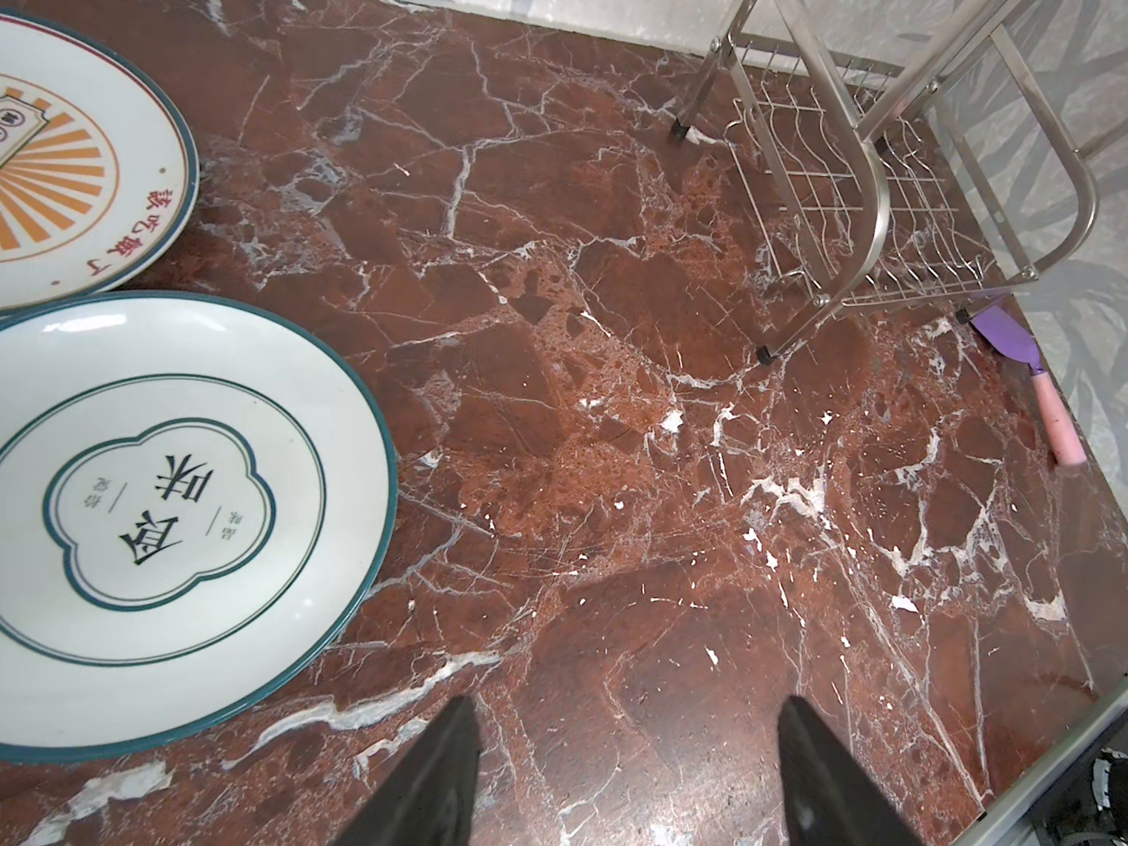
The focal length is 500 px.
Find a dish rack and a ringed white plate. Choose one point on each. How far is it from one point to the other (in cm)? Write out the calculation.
Dish rack: at (878, 238), depth ≈ 32.4 cm
Ringed white plate: at (161, 467), depth ≈ 24.9 cm
Gap in the image plane ≈ 41.7 cm
Depth gap = 32.4 - 24.9 = 7.5 cm
Straight-line distance = √(gap in the image plane² + depth gap²) = √(41.7² + 7.5²) = 42.4 cm
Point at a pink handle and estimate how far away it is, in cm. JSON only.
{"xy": [1070, 455], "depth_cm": 55.2}
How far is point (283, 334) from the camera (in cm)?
27.3
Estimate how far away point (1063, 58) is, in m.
0.62
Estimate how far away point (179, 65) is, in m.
0.32
